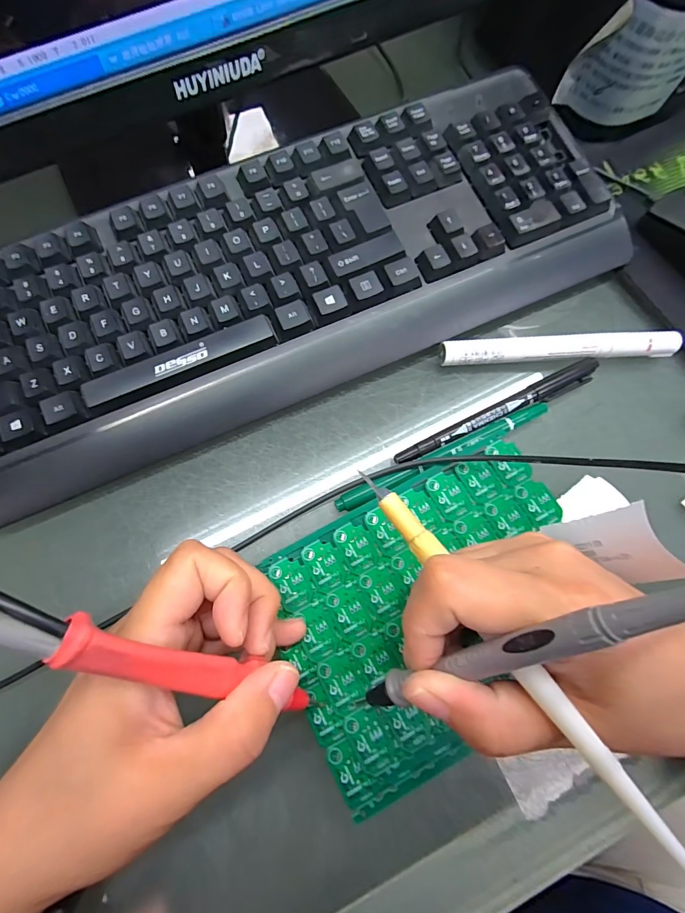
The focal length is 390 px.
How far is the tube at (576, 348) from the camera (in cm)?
24.4
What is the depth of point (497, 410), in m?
0.230
